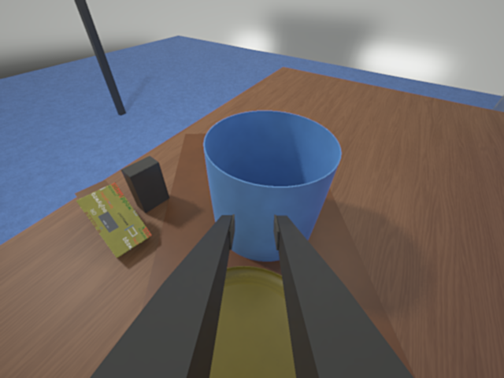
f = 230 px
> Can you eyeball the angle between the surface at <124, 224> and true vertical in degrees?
52°
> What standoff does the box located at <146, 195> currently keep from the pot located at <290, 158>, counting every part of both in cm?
9.0 cm
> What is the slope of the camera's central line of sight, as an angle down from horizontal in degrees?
44°
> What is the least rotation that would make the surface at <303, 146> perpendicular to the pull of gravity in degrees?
89°
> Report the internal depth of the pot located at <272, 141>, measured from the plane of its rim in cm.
14.9 cm
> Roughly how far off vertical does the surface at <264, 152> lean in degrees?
1°
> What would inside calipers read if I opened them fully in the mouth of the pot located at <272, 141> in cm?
16.7 cm
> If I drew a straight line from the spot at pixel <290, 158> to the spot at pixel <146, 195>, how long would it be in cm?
24.6 cm
